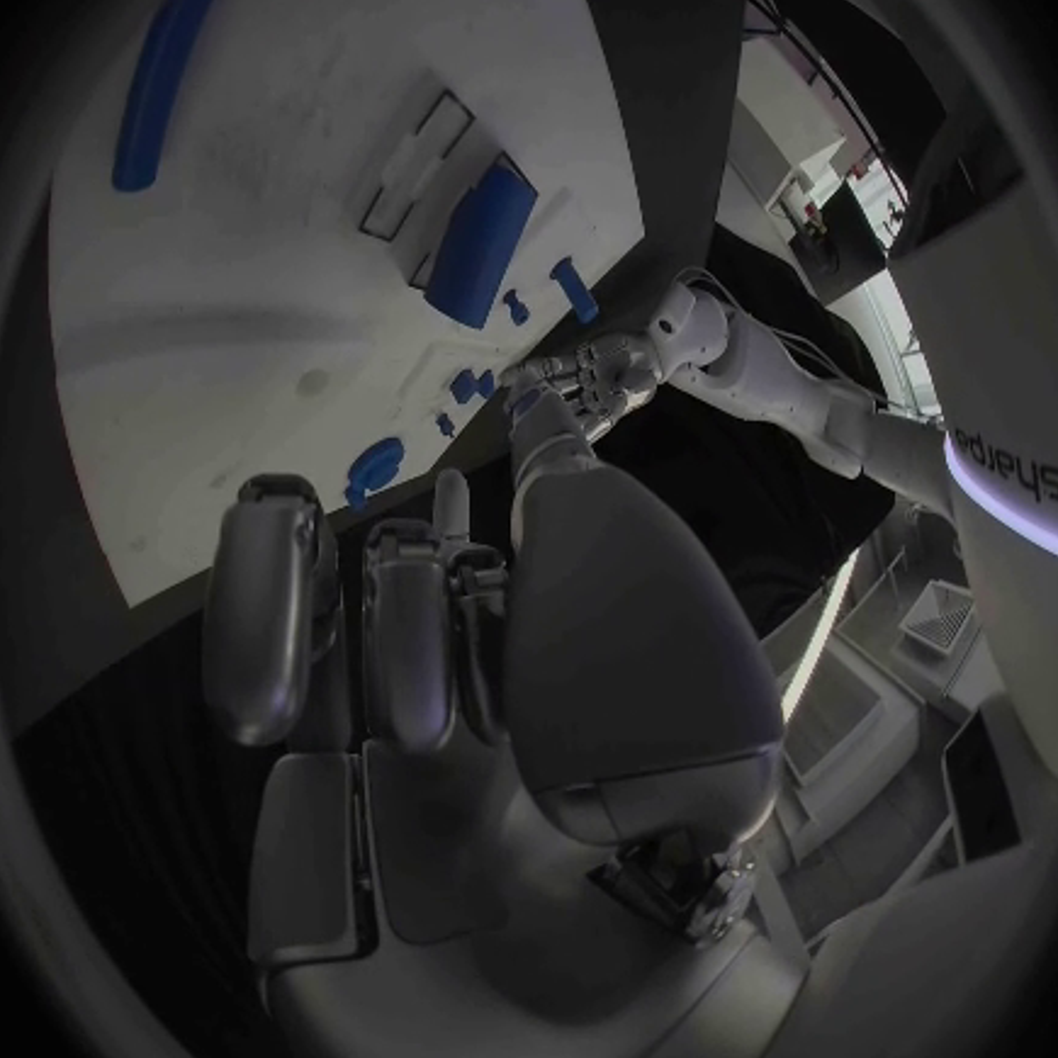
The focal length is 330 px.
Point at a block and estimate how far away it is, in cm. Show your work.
Pixel: (477, 244)
Endpoints: (448, 318), (512, 163)
Apparent span = sqrt((512 - 448)^2 + (318 - 163)^2) = 168 px
Actual span ≈ 6.5 cm
Depth = focal length * actual span / apparent span = 330 * 6.5 / 168 = 12.8 cm
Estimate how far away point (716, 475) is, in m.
1.05
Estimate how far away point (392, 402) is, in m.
0.26
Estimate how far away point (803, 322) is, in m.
0.94
